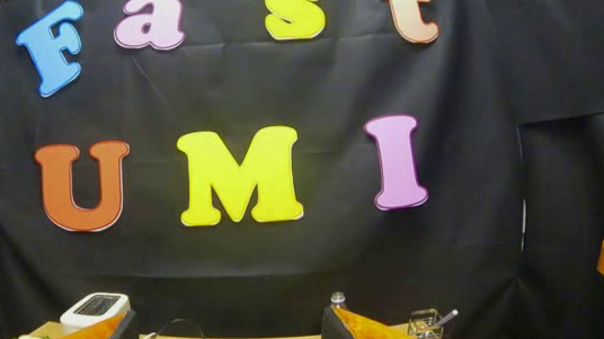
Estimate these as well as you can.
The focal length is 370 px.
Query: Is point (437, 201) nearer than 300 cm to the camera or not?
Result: Yes
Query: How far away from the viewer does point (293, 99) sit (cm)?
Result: 103.4 cm
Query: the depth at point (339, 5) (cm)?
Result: 104.8 cm
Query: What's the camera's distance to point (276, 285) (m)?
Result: 1.005 m
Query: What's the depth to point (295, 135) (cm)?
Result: 103.1 cm
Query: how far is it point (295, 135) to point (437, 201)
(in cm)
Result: 48.8 cm
